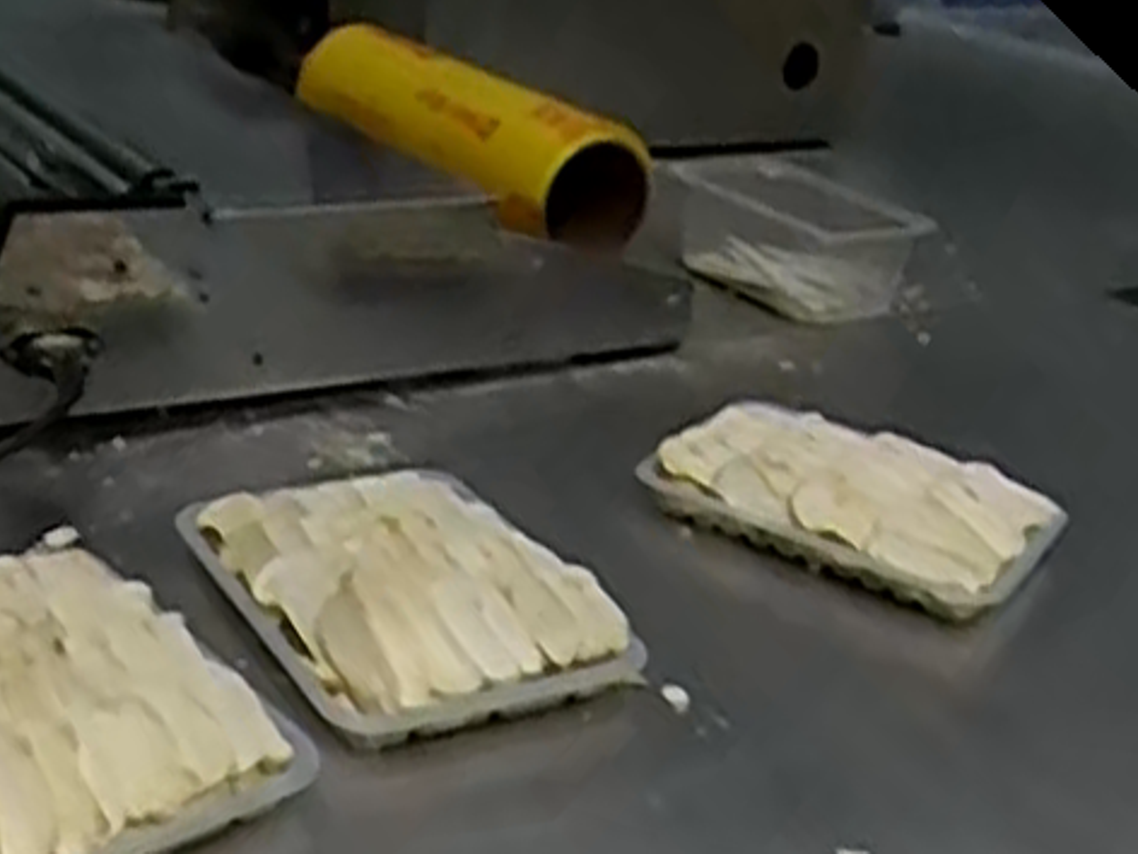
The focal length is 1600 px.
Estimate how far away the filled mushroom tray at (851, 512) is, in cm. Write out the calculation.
Edge pixels: (663, 438), (1028, 578)
Actual size ≈ 19.3 cm
Apparent size = √((1028 - 663)² + (578 - 438)²) = 391 px
Depth = focal length · actual size / apparent size = 1600 · 19.3 / 391 = 79.0 cm
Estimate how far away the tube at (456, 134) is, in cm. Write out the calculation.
Edge pixels: (298, 69), (645, 209)
Actual size ≈ 26.3 cm
Apparent size = √((645 - 298)² + (209 - 69)²) = 374 px
Depth = focal length · actual size / apparent size = 1600 · 26.3 / 374 = 112.5 cm
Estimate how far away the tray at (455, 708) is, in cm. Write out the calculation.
Edge pixels: (176, 532), (644, 679)
Actual size ≈ 20.5 cm
Apparent size = √((644 - 176)² + (679 - 532)²) = 491 px
Depth = focal length · actual size / apparent size = 1600 · 20.5 / 491 = 66.8 cm
